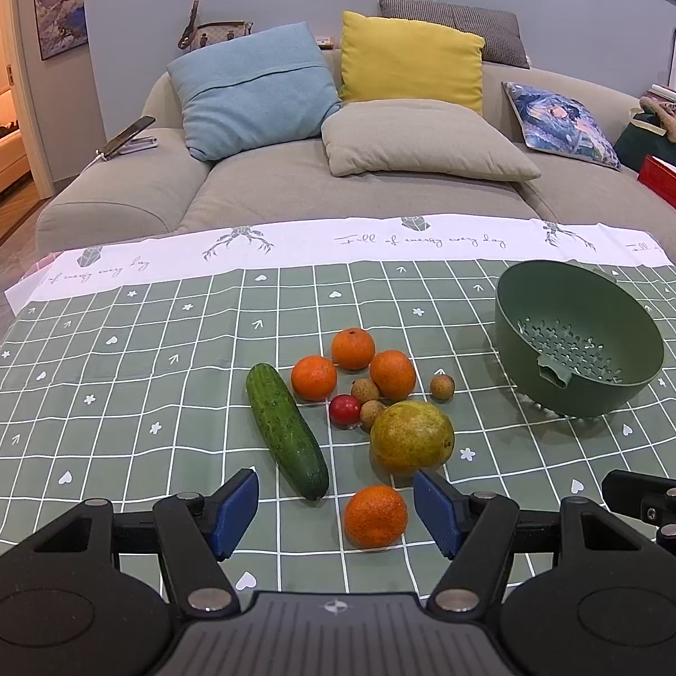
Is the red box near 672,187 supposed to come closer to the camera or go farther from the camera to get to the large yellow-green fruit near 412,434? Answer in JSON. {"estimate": "closer"}
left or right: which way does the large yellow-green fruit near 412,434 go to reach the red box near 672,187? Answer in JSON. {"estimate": "right"}
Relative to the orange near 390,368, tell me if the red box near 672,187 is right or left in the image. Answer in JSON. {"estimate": "right"}
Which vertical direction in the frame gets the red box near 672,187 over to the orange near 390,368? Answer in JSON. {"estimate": "down"}
